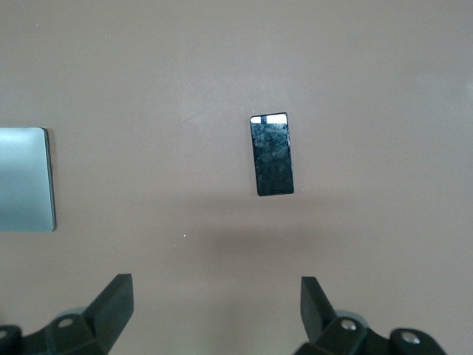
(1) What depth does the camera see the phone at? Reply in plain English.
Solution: From the lens, the phone is about 21.8 inches away.
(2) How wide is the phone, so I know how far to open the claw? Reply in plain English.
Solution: The breadth of the phone is about 2.9 inches.
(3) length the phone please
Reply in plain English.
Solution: The estimate for the length of the phone is 6.2 inches.
